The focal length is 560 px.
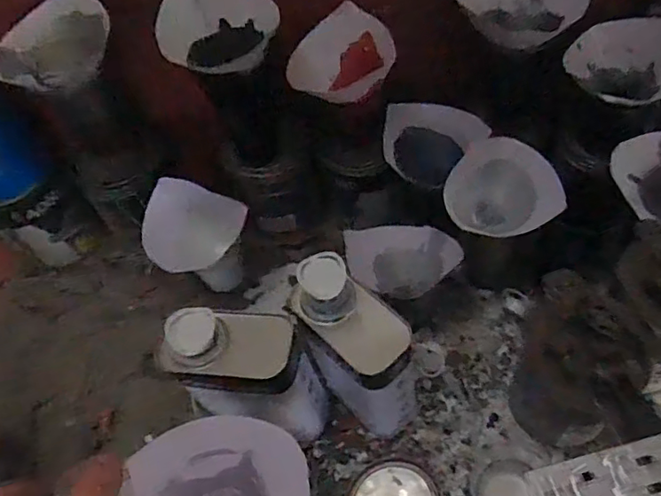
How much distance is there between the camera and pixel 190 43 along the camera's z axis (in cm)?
58.2

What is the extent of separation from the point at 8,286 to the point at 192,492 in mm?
535

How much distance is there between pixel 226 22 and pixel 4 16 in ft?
0.694

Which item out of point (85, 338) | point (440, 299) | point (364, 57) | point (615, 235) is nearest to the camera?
point (615, 235)

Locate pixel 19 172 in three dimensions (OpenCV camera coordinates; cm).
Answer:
(-35.2, -8.6, 69.9)

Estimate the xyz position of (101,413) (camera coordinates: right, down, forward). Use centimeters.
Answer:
(-24.8, 18.4, 65.4)

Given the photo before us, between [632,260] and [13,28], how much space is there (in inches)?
25.48

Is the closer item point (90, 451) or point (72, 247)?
point (90, 451)

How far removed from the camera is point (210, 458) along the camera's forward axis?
1.248ft

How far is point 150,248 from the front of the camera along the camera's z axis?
661 millimetres

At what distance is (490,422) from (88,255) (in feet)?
1.838

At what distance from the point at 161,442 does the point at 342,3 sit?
1.563ft

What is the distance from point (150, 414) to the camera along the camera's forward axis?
0.659 m

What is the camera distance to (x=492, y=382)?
0.608 m

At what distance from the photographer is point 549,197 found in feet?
1.807

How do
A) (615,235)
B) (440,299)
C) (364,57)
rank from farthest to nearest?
(440,299) → (364,57) → (615,235)

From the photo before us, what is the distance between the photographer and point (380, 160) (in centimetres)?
64.7

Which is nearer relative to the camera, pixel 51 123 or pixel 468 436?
pixel 468 436

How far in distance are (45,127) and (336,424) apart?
0.471m

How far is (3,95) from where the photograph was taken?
65.0cm

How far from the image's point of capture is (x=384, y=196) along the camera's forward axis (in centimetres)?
67.9

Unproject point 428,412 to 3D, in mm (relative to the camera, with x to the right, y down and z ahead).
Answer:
(109, 180, 603)

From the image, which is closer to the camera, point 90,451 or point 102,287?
point 90,451
